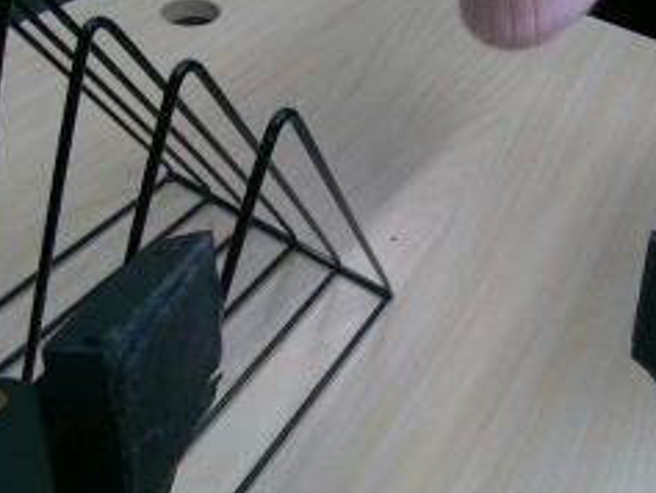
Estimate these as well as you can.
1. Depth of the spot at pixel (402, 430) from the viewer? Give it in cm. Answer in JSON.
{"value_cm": 28.2}
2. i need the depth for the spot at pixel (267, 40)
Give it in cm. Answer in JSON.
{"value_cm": 49.7}
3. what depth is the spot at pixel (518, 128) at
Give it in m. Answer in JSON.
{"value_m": 0.440}
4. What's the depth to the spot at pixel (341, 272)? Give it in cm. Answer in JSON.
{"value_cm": 33.9}
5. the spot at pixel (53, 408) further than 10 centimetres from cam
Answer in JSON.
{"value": false}
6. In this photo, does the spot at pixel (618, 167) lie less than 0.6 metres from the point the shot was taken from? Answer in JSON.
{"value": true}
